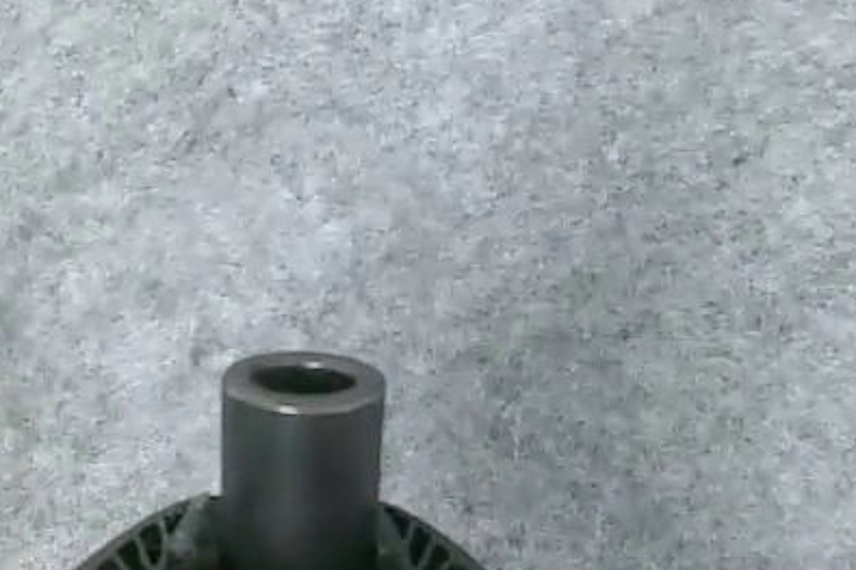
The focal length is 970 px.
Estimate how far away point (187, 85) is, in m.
0.30
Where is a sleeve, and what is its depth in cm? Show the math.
Location: (300, 473)
Edge pixels: (223, 515), (373, 518)
Span in pixels = sqrt((373 - 223)^2 + (518 - 515)^2) = 150 px
True span ≈ 1.8 cm
Depth = focal length * true span / span in pixels = 970 * 1.8 / 150 = 11.6 cm
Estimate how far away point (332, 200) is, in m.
0.27
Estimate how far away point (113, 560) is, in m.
0.11
